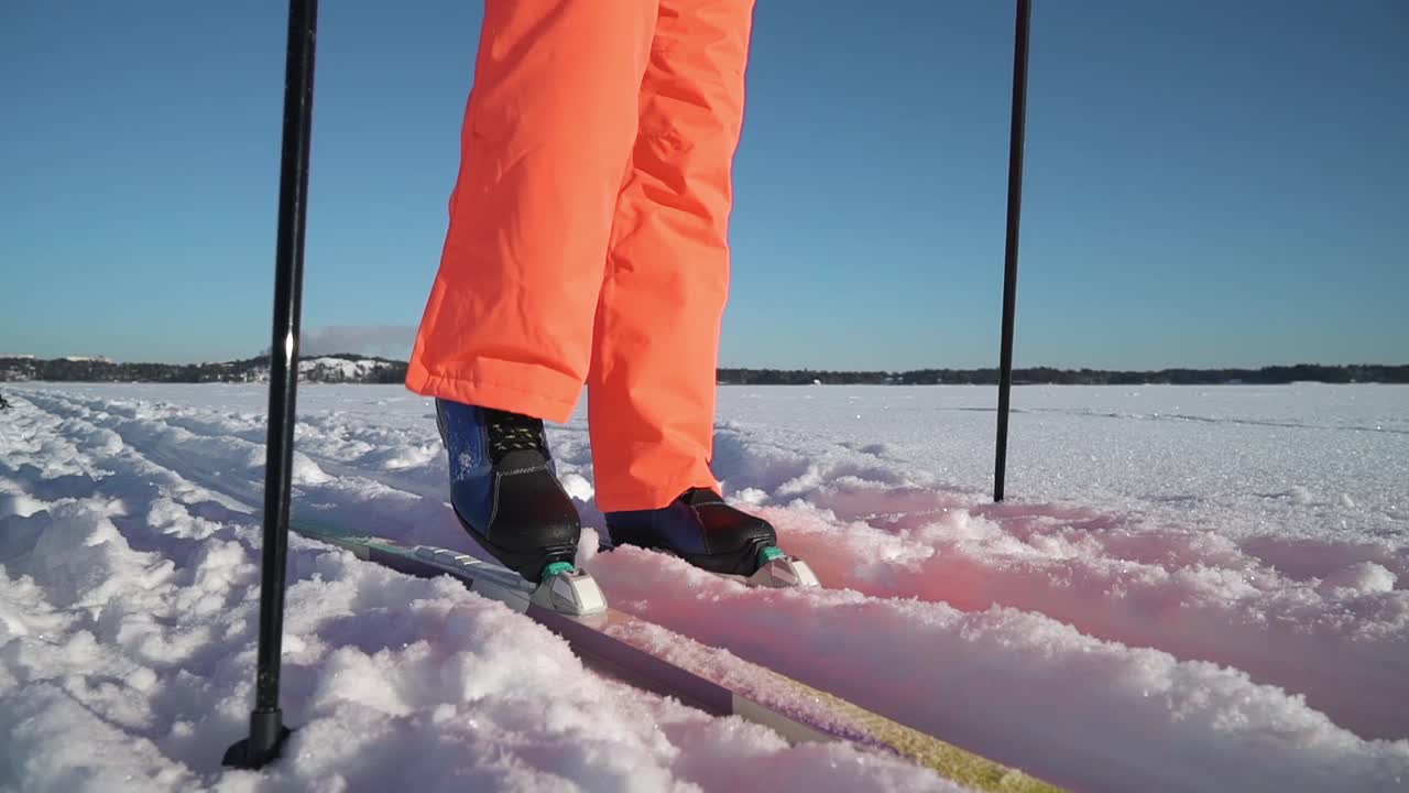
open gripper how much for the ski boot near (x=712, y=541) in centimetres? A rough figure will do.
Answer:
9 centimetres
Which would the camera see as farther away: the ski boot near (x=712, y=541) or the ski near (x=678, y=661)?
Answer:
The ski boot
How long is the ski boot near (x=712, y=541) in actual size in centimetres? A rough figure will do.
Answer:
29 centimetres
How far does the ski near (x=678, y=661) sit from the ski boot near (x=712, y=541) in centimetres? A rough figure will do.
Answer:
40 centimetres
